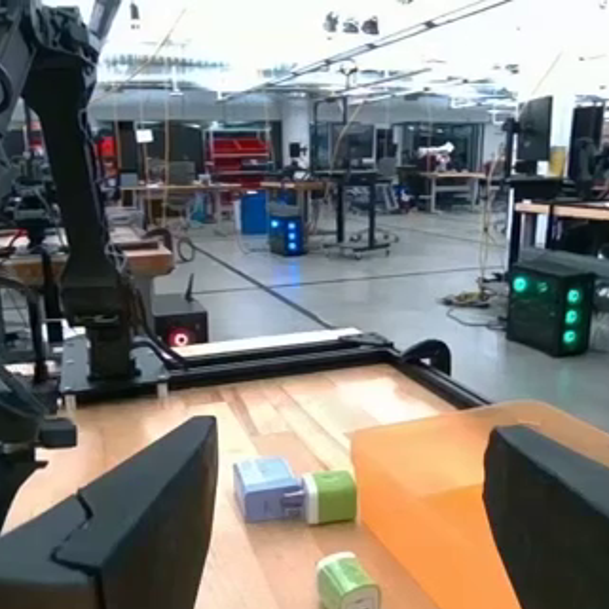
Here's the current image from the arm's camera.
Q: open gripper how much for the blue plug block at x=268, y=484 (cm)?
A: It measures about 5cm.
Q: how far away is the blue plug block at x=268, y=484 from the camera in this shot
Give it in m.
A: Estimated at 0.48m.
